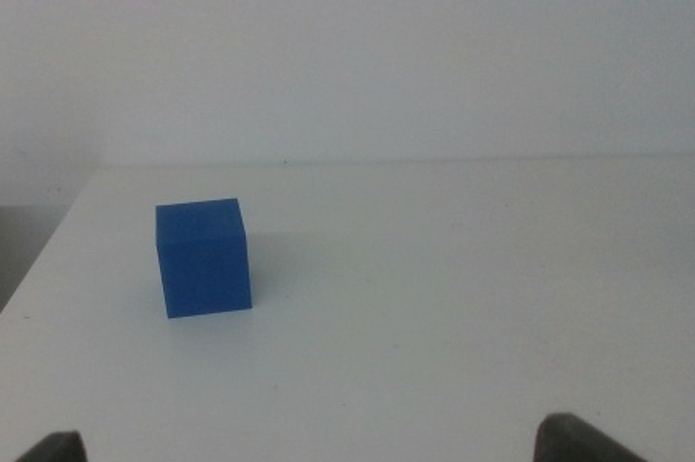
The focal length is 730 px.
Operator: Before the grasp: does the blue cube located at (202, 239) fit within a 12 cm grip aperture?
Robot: Yes.
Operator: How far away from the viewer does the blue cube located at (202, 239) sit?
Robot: 42.0 cm.
